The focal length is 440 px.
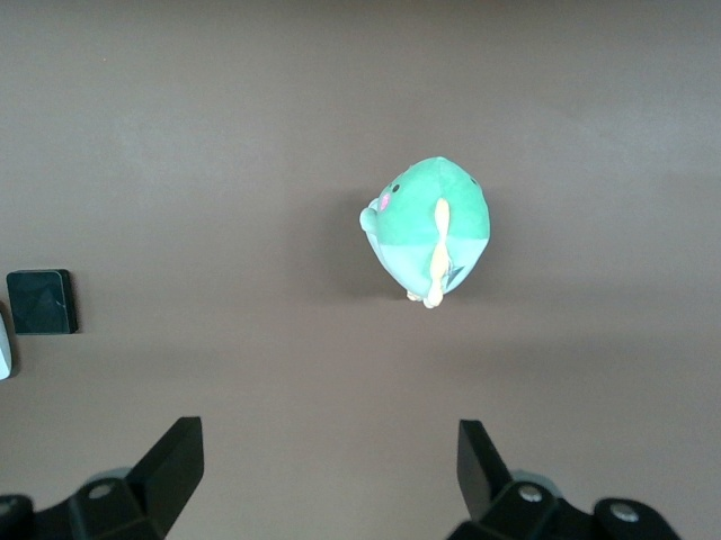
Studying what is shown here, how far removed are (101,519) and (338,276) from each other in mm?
458

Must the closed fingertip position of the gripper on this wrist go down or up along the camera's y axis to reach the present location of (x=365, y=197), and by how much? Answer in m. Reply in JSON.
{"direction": "up", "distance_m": 0.151}

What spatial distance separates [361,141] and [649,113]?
1.136 feet

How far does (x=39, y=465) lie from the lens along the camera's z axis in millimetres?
597

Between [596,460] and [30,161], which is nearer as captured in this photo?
[30,161]

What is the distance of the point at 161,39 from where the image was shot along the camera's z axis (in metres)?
0.512

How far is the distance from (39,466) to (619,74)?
906 millimetres

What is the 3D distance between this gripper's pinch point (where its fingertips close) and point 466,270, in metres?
0.252

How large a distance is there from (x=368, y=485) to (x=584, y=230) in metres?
0.439

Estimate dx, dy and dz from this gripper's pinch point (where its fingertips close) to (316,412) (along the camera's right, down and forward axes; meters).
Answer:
(-0.052, 0.127, 0.415)

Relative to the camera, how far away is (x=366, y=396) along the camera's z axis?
574 mm

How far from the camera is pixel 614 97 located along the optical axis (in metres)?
0.514

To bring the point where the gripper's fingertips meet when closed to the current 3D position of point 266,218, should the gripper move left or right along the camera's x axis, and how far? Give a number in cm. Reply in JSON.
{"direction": "left", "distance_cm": 11.0}

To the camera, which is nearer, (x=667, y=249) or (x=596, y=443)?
(x=667, y=249)

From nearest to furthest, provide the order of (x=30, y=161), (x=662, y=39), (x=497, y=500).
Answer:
(x=497, y=500) < (x=662, y=39) < (x=30, y=161)

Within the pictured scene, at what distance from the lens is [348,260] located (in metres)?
0.548

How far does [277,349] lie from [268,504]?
0.226m

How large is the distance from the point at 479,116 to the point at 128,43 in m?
0.426

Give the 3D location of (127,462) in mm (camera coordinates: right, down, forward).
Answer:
(-324, 264, 594)

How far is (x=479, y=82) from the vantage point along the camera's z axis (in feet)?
1.687

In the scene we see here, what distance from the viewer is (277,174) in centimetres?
53.4

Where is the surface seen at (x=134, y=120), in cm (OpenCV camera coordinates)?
(-27.9, -18.4, 52.7)

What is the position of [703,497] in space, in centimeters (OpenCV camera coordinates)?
(46.1, 30.7, 58.7)

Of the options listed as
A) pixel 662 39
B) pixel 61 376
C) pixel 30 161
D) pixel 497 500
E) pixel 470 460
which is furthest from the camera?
pixel 61 376

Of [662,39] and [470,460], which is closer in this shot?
[470,460]

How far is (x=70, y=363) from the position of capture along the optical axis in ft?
1.886

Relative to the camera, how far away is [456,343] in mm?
562
